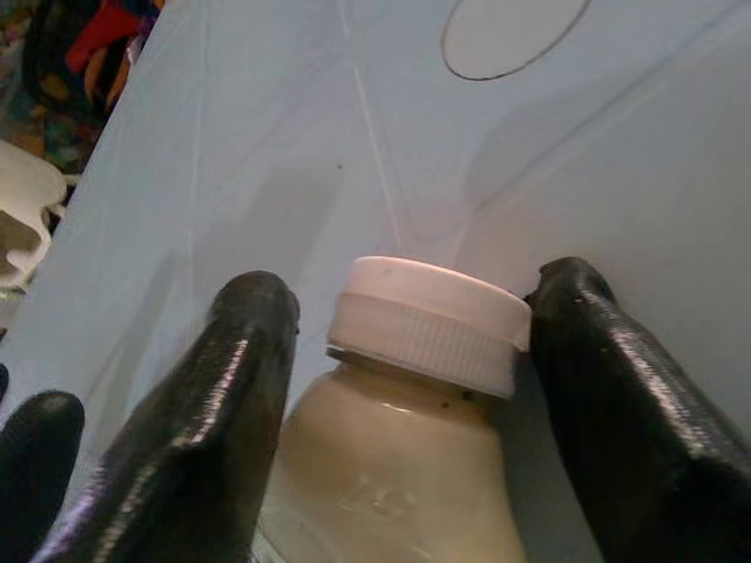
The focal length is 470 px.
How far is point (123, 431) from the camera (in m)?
0.062
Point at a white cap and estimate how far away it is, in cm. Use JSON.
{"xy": [430, 320], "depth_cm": 8.3}
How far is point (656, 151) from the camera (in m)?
0.096
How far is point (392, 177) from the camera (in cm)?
14.6
